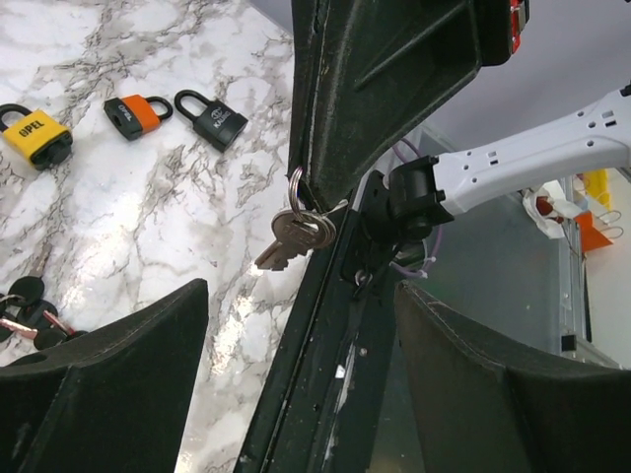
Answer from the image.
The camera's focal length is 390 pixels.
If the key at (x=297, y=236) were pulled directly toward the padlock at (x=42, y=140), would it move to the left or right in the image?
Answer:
left
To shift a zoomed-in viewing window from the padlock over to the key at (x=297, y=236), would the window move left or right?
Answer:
right
